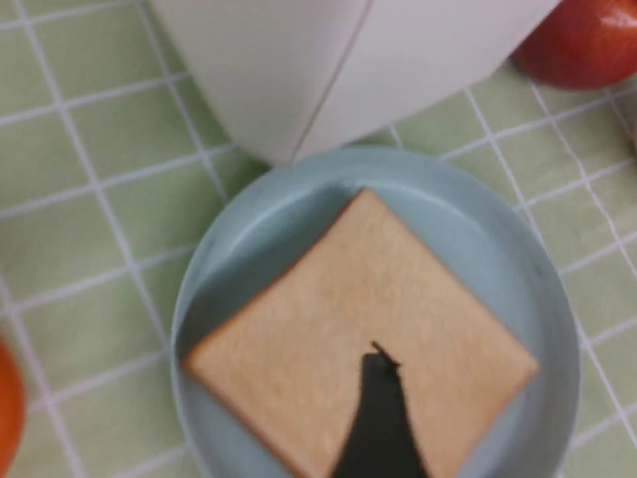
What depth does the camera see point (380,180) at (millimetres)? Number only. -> 296
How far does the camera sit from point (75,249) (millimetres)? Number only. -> 252
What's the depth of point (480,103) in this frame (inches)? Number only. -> 13.1
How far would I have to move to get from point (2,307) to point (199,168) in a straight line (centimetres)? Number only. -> 10.1
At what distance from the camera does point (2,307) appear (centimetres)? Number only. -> 23.7
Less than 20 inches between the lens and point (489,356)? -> yes
